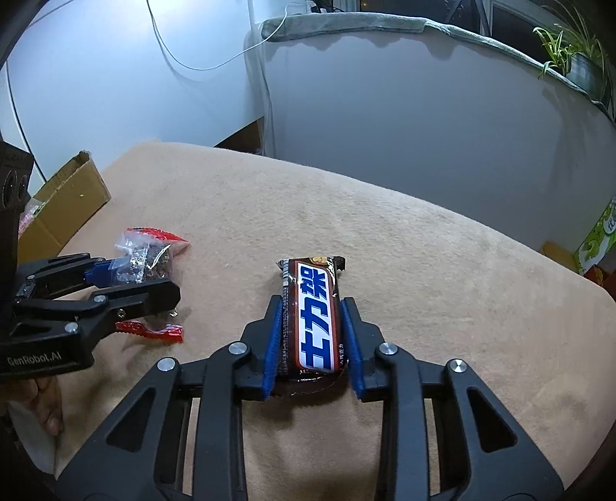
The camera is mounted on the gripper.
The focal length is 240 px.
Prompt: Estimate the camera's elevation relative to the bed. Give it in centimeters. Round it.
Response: The lens's height over the bed is 12 cm.

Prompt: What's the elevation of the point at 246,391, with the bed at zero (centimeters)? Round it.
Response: Measured up from the bed, the point at 246,391 is at 5 cm.

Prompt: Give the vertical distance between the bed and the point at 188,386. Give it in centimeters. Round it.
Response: Measured up from the bed, the point at 188,386 is at 5 cm.

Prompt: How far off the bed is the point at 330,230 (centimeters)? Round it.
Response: The point at 330,230 is 0 cm above the bed.

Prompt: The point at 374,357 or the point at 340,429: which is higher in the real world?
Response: The one that's higher is the point at 374,357.

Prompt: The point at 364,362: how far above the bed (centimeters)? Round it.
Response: Relative to the bed, the height of the point at 364,362 is 4 cm.

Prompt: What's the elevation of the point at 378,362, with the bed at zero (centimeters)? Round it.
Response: The point at 378,362 is 4 cm above the bed.

